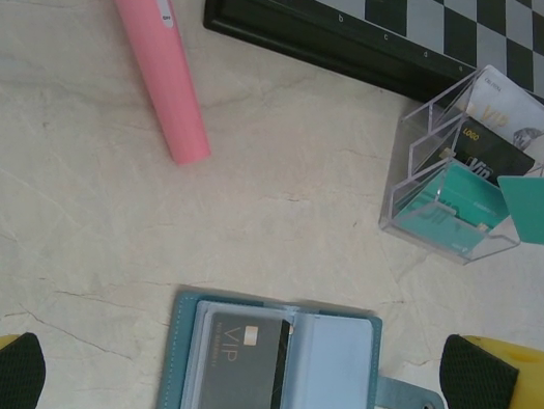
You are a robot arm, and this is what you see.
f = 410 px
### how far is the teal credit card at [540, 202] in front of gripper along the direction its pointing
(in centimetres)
The teal credit card at [540, 202] is 16.7 cm ahead.

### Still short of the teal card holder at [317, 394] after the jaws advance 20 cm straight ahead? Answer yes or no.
no

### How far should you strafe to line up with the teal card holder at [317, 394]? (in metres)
I'd say 0.051 m right.

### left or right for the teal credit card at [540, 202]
It's right for the teal credit card at [540, 202].

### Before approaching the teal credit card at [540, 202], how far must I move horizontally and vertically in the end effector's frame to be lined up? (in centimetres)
The in-plane displacement from the gripper axis to the teal credit card at [540, 202] amounts to 19.6 cm right and 4.2 cm down.

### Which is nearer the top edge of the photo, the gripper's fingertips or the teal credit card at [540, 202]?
The teal credit card at [540, 202] is nearer the top of the photo than the gripper's fingertips.

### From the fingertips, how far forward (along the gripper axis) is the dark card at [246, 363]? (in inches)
About 4.2 in.

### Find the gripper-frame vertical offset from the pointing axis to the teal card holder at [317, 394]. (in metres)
The up/down offset of the teal card holder at [317, 394] from the tool axis, in gripper coordinates, is 0.155 m down.

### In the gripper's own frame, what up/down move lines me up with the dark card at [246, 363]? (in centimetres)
The up/down offset of the dark card at [246, 363] from the tool axis, in the gripper's own frame, is 11.9 cm down.

